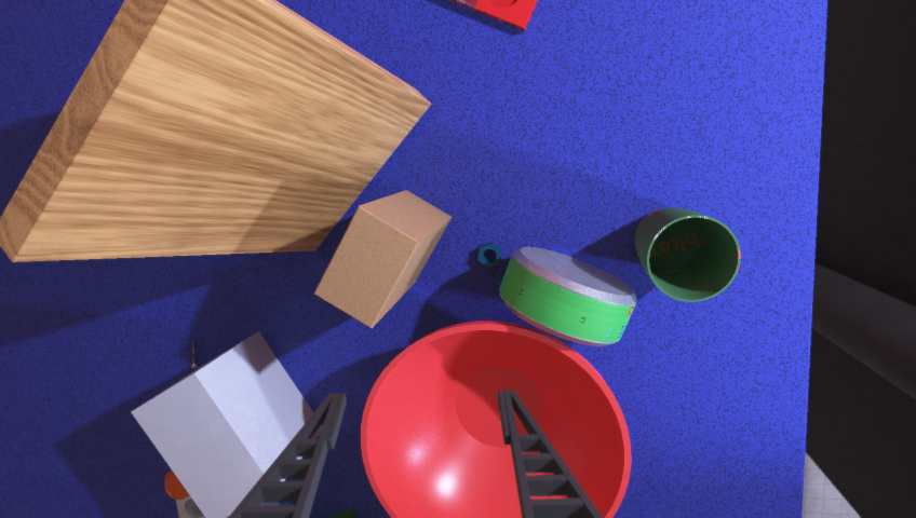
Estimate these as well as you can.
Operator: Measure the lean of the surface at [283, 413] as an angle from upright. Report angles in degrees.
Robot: 0 deg
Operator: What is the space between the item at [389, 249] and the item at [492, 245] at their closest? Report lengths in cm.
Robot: 2.9 cm
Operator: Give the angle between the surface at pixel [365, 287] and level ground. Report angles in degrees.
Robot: 0 deg
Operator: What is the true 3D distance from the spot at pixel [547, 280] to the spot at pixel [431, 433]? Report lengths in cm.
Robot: 17.8 cm
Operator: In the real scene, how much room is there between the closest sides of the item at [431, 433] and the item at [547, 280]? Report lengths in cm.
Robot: 0.7 cm
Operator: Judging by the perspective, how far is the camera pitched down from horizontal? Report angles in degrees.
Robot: 75 deg
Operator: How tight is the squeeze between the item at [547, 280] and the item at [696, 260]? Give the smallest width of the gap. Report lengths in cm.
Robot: 1.4 cm
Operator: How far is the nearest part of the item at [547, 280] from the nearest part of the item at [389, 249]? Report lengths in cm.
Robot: 5.1 cm
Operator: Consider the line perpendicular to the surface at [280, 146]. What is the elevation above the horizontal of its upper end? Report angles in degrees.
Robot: 14 deg
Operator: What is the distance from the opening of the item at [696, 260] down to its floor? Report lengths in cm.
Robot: 6.6 cm
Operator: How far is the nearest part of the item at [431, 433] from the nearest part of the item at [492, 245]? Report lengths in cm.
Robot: 4.5 cm
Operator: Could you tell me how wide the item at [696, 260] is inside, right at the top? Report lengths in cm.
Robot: 4.9 cm
